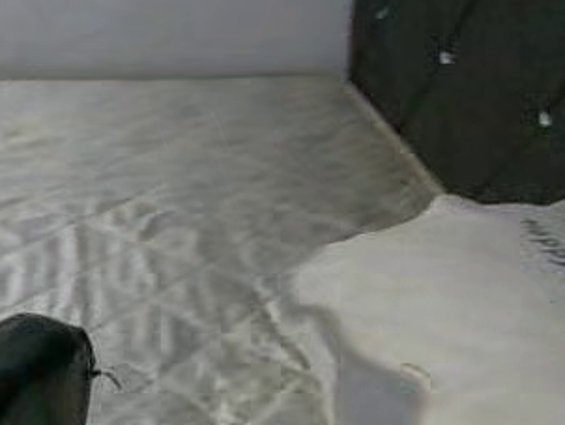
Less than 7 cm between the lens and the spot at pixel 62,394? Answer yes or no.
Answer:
No
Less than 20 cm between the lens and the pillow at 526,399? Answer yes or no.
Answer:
No
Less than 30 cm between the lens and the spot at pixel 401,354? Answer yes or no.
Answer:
No
